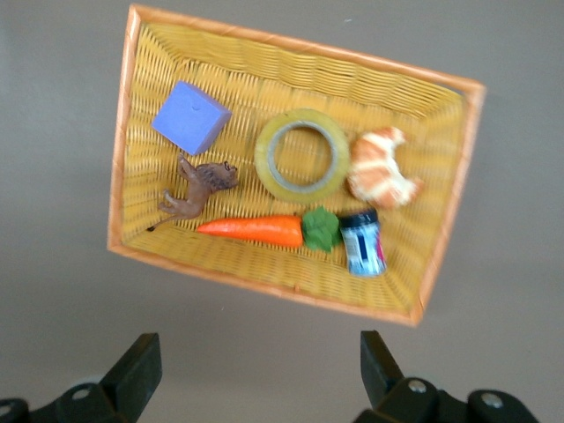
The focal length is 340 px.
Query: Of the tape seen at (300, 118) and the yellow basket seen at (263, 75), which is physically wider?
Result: yellow basket
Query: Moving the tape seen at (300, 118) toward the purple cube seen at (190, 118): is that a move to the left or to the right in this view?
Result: left
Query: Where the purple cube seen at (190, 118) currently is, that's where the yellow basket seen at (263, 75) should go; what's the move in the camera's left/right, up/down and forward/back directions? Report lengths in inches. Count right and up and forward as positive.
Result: [-3.1, -2.5, -1.6]
